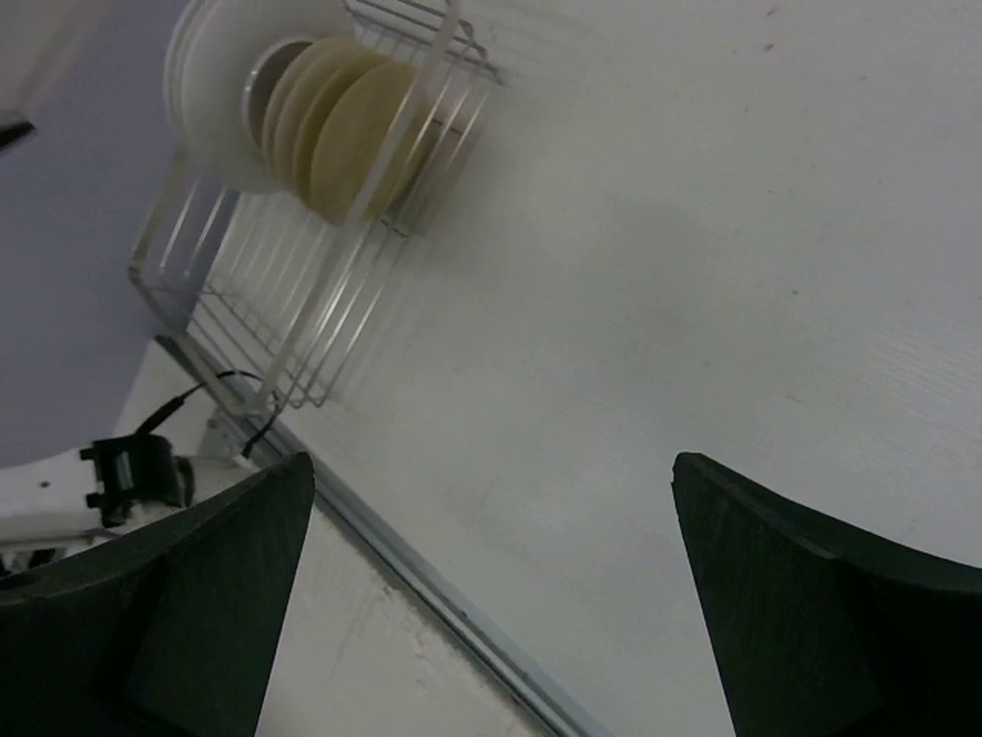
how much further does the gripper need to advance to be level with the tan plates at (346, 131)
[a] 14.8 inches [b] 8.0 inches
a
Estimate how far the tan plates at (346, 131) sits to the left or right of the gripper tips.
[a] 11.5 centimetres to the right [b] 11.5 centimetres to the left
b
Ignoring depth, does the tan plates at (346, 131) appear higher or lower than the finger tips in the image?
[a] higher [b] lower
a
